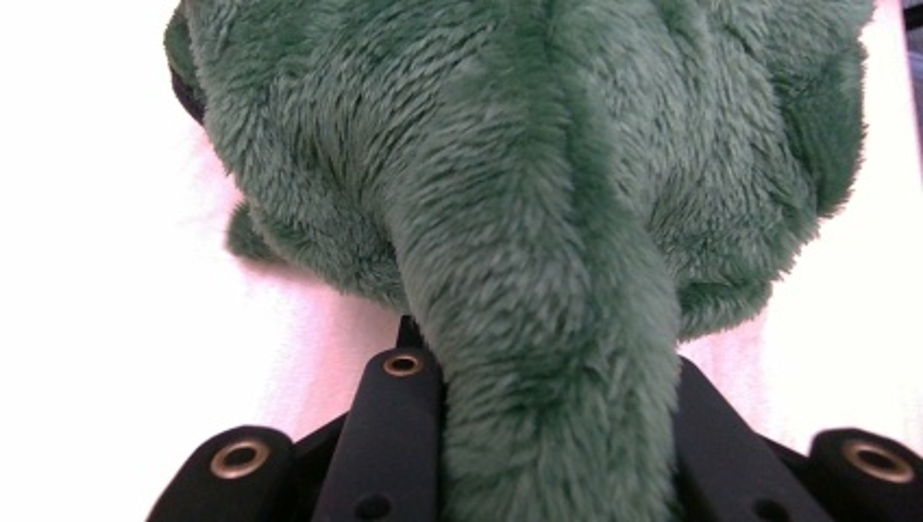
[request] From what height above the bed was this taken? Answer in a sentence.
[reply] The lens's height over the bed is 14.2 centimeters.
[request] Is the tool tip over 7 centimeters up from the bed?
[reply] No
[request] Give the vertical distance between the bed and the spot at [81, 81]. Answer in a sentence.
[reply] The spot at [81, 81] is 0.0 centimeters above the bed.
